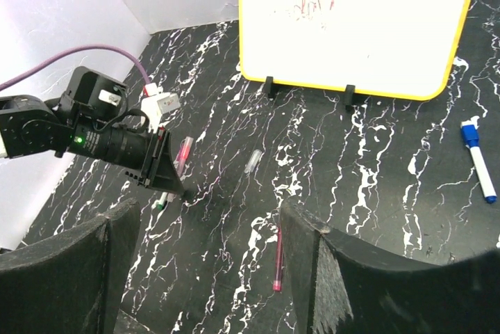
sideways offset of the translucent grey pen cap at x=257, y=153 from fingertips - 2.7 in to the right.
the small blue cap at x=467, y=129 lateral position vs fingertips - 12.6 in to the right.
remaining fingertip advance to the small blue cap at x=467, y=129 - 7.8 in.
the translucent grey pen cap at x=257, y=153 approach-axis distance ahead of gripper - 10.7 in.
